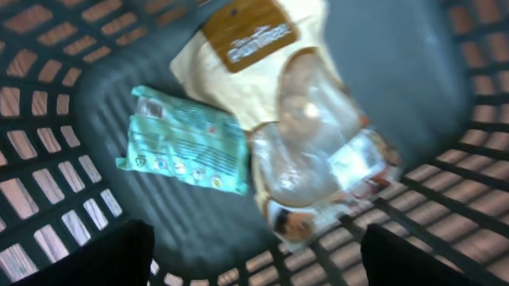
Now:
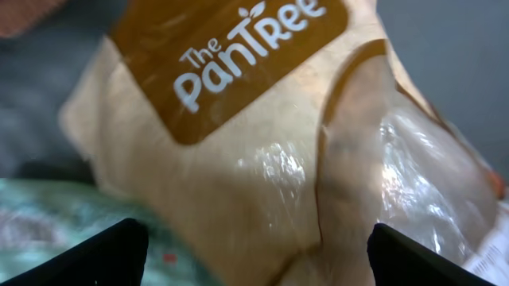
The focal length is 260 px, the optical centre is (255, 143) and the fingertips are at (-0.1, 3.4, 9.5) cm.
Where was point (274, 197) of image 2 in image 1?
[262, 97]
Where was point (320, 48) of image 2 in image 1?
[285, 45]
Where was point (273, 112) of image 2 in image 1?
[264, 66]
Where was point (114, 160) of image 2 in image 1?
[200, 78]
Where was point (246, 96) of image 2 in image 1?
[256, 58]
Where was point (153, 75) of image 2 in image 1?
[220, 47]
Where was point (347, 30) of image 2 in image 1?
[298, 41]
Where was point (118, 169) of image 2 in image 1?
[202, 82]
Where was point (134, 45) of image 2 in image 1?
[213, 35]
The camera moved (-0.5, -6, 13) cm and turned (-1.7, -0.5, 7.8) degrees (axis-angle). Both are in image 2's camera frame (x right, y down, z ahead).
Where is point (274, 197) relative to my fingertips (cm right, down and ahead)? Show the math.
Same point in image 1: (262, 97)
Lens distortion: small
Corrected for the turn = (262, 97) rotated by (1.7, 0.5, -7.8) degrees = (257, 88)
Shift in y = 88 - 197 = -109 px
Pixels from centre = 88 - 143 = -55 px
Depth = (focal length * move down - pixels from centre * move ahead) / shift = (260 * (-6) - (-55) * 13) / (-109) = (-1560 - (-715)) / (-109) = -845 / (-109) = 7.8 cm
Right of the camera = (x - centre x) * depth / focal length = (274 - 255) * 7.8 / 260 = 0.6 cm
Down from the camera = (y - centre y) * depth / focal length = (197 - 143) * 7.8 / 260 = 1.6 cm
From the fingertips = (right, down, depth) - fingertips = (0.6, 1.6, 7.8) - (-0.1, 3.4, 9.5) = (0.7, -1.8, -1.7) cm
Between the fingers? no
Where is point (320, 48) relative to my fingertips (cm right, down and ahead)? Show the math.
Same point in image 1: (285, 45)
Lens distortion: small
Corrected for the turn = (285, 45) rotated by (1.7, 0.5, -7.8) degrees = (273, 33)
Shift in x = 273 - 320 = -47 px
Pixels from centre = 273 - 255 = 18 px
Depth = (focal length * move right - pixels from centre * move ahead) / shift = (260 * (-0.5) - 18 * 13) / (-47) = (-130 - 234) / (-47) = -364 / (-47) = 7.7 cm
Right of the camera = (x - centre x) * depth / focal length = (320 - 255) * 7.7 / 260 = 1.9 cm
Down from the camera = (y - centre y) * depth / focal length = (48 - 143) * 7.7 / 260 = -2.8 cm
From the fingertips = (right, down, depth) - fingertips = (1.9, -2.8, 7.7) - (-0.1, 3.4, 9.5) = (2.0, -6.2, -1.8) cm
Between the fingers? no
